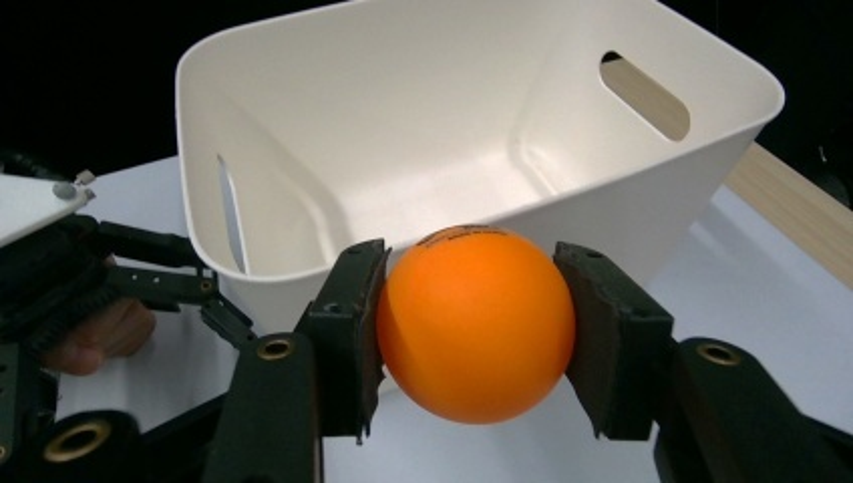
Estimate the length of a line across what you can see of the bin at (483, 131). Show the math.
Actual size ≈ 25.3 cm
Edge pixels: (182, 183), (783, 104)
Size in pixels = sqrt((783 - 182)^2 + (183 - 104)^2) = 606 px
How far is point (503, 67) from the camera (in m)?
0.33
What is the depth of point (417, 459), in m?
0.24
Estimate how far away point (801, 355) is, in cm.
26.9
